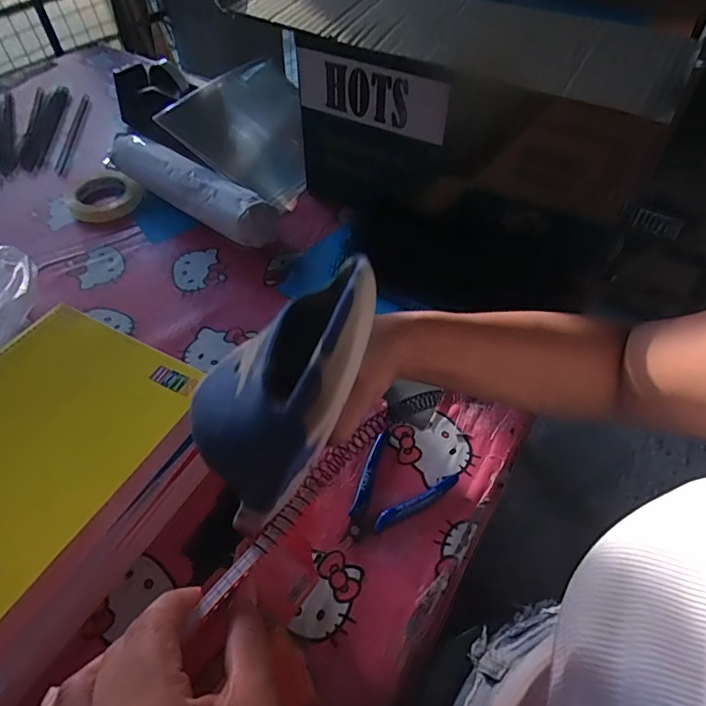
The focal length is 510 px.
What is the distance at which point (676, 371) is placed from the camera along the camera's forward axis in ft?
0.96

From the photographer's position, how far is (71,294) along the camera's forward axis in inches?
26.28

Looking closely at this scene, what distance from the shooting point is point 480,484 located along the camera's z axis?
1.602ft

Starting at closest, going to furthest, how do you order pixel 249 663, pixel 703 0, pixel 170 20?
pixel 249 663
pixel 703 0
pixel 170 20

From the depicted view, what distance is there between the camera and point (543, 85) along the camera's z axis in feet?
1.80

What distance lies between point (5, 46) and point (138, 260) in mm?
1466

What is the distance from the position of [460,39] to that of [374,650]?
1.950 feet

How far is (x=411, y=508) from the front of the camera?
1.535 ft

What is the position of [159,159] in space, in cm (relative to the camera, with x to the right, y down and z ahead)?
(-28.9, -28.9, 75.9)

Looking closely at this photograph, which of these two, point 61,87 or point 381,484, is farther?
point 61,87

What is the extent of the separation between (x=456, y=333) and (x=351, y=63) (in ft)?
1.48

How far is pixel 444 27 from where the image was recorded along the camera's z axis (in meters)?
0.54

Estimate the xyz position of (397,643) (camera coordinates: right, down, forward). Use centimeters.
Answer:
(3.6, 23.4, 41.0)

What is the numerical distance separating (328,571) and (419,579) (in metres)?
0.08

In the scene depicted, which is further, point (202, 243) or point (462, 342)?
point (202, 243)

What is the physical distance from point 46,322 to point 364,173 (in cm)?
43.3

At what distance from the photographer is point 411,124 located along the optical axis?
63.4 centimetres

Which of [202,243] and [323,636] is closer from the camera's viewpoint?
[323,636]

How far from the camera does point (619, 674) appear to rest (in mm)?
175

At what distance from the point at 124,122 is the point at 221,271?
0.49m

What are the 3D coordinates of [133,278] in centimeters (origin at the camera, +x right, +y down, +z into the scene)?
(-29.7, -10.0, 68.8)

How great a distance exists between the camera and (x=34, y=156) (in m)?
0.90

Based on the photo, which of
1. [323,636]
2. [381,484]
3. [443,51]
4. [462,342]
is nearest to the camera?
[462,342]
